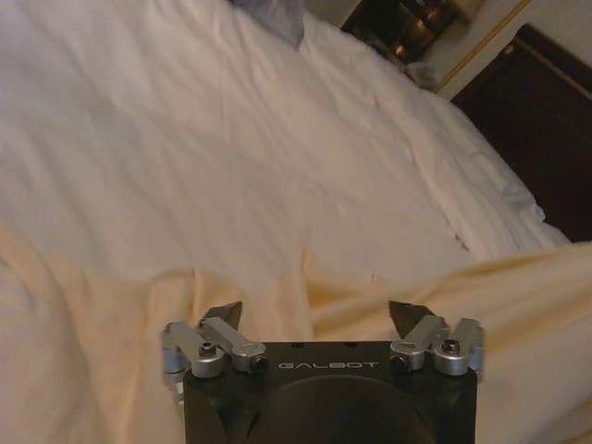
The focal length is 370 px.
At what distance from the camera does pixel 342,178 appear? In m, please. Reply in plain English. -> Pixel 342,178 lies at roughly 0.667 m from the camera.
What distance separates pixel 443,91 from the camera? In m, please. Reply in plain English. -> Relative to the camera, pixel 443,91 sits at a depth of 2.389 m.
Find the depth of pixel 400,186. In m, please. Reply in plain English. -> Pixel 400,186 lies at roughly 0.818 m from the camera.
